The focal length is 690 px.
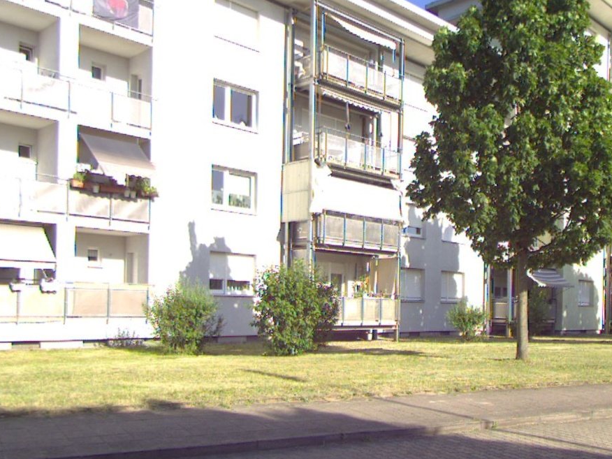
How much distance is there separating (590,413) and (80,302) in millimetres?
14788

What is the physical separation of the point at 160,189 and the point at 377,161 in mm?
8667

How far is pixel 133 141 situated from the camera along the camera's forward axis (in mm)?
21172

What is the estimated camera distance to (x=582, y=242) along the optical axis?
14.7 m

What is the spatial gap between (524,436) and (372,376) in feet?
12.2

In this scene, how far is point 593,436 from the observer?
302 inches

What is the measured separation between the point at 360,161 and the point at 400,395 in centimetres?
1949

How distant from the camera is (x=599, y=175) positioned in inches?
523

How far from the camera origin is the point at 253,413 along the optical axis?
7.79 meters

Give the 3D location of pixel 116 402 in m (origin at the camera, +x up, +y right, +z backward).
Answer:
(-1.97, -2.24, -8.05)

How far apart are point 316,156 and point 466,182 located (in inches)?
416

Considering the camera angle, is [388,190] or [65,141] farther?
[388,190]

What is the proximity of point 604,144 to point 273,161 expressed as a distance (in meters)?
13.7

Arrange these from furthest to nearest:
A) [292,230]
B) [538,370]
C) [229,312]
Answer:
1. [292,230]
2. [229,312]
3. [538,370]

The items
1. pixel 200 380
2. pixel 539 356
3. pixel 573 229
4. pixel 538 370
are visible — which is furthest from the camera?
pixel 539 356

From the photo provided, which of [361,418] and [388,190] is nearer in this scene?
[361,418]

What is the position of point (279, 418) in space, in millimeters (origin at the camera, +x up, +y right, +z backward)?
(-2034, -293, -7549)

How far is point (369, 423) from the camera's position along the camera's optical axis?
25.2 feet

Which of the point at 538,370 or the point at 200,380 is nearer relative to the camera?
the point at 200,380

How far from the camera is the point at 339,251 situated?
1097 inches

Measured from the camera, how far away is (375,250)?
93.7ft

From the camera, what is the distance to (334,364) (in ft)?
41.3

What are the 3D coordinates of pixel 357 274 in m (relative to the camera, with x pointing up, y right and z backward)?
(-1.76, 2.09, -27.95)
